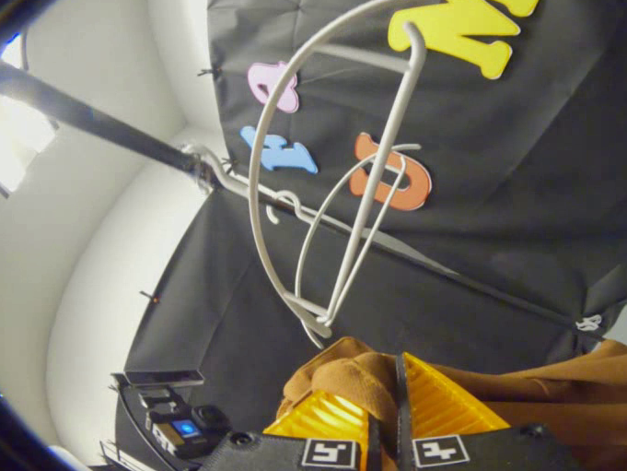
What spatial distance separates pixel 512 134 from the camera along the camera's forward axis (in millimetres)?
524

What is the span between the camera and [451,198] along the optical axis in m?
0.765

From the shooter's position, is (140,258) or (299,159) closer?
(299,159)

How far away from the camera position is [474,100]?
0.520m

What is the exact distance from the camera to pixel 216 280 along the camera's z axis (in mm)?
1185

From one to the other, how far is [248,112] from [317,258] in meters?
0.654

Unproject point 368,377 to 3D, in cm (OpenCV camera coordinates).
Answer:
(2.0, 6.8, 11.0)

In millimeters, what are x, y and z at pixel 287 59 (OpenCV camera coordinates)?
(-107, -562, 706)

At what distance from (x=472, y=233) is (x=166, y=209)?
1907 mm

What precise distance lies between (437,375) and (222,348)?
1112 millimetres

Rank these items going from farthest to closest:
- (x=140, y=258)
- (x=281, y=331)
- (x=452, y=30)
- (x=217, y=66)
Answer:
(x=140, y=258) > (x=281, y=331) > (x=217, y=66) > (x=452, y=30)

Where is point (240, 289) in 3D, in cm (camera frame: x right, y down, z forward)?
(-30.5, 24.6, 117.0)

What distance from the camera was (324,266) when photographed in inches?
43.81

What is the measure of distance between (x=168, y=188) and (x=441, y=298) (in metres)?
1.964

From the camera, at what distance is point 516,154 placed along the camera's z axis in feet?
1.820

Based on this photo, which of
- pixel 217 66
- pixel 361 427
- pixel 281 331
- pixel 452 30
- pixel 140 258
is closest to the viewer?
pixel 361 427

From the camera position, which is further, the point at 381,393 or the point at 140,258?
the point at 140,258

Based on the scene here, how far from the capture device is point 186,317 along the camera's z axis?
109.9 cm

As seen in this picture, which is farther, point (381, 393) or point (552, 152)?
point (552, 152)

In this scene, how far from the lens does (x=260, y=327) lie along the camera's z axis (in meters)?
1.097

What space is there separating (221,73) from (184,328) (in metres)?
1.090

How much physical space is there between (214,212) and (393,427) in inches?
52.92

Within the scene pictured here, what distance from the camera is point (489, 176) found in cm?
64.5
